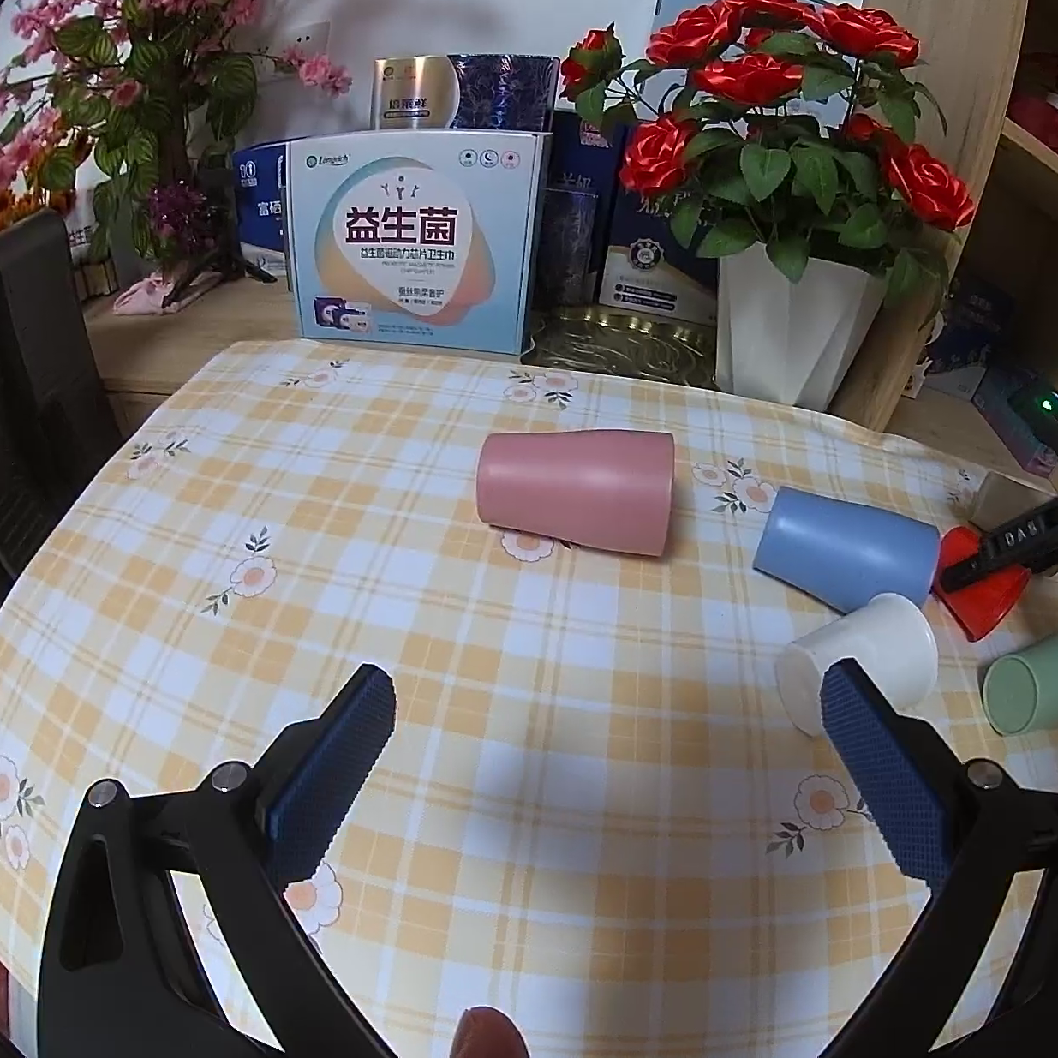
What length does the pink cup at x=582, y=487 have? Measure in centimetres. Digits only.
10.4
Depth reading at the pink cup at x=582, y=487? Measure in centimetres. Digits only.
27.4
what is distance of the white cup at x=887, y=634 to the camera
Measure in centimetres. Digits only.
22.4
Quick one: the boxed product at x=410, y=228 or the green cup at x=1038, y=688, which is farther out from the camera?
boxed product
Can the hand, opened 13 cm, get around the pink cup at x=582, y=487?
yes
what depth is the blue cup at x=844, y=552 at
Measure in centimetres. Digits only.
27.2
